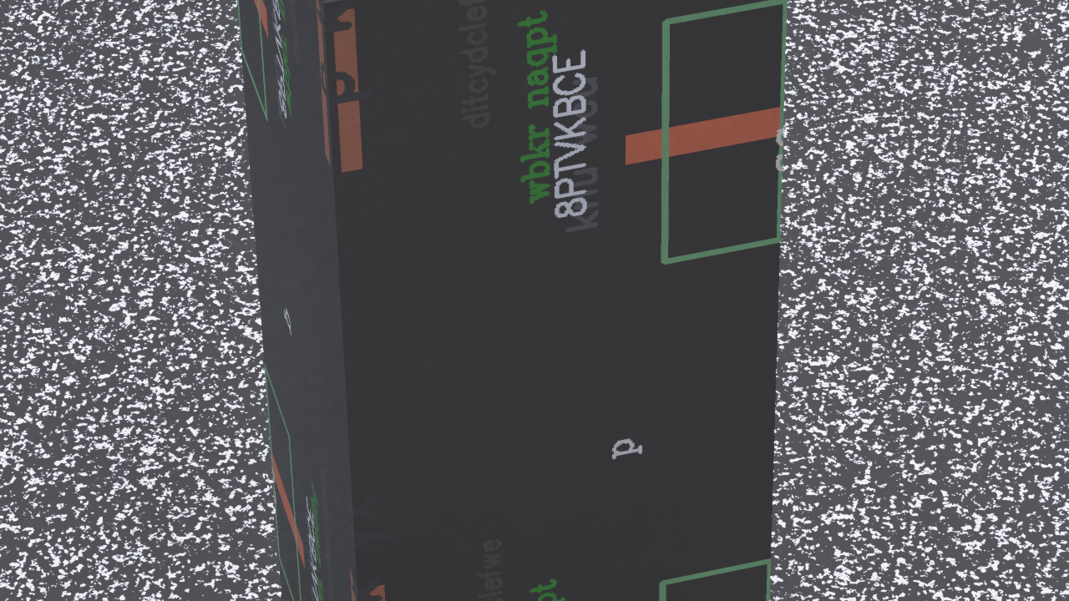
- Find the distance between the spot at pixel <468, 345> and the camera.
[A] 70.0 cm
[B] 121.0 cm
- A
- What's the camera depth reading for the spot at pixel <409, 387>?
[A] 32.9 cm
[B] 70.2 cm
- B
- The spot at pixel <456, 586> and the spot at pixel <409, 387>: distance?
[A] 3.1 cm
[B] 2.1 cm
[C] 1.4 cm
[D] 4.7 cm
- D
- What's the camera depth reading for the spot at pixel <260, 406>?
[A] 88.7 cm
[B] 161.0 cm
[C] 26.9 cm
[D] 48.9 cm
- A
- Could you check which is nearer to the camera, the spot at pixel <704, 279> or the spot at pixel <808, 445>?
[A] the spot at pixel <808, 445>
[B] the spot at pixel <704, 279>
- B
- How far away from the viewer does the spot at pixel <456, 586> sit?
[A] 73.4 cm
[B] 128.1 cm
- A
- Work out how far the spot at pixel <468, 345> is from the spot at pixel <704, 279>.
[A] 7.8 cm
[B] 3.9 cm
[C] 15.3 cm
- B
- What's the spatial distance between the spot at pixel <808, 445> and the spot at pixel <689, 467>?
[A] 7.0 cm
[B] 3.3 cm
[C] 14.8 cm
[D] 1.6 cm
- C
